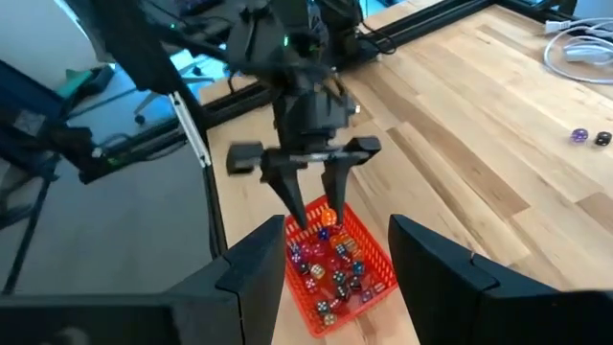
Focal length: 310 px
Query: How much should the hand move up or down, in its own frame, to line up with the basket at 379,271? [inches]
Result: 7.7 inches down
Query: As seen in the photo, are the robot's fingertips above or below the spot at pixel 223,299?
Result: above
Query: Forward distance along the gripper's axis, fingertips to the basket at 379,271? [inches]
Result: 8.8 inches
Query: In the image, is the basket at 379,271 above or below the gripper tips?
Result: below
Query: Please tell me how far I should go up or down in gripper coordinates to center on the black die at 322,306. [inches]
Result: 9.1 inches down
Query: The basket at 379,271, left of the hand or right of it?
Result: right
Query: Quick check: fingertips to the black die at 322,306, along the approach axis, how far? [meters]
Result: 0.203 meters
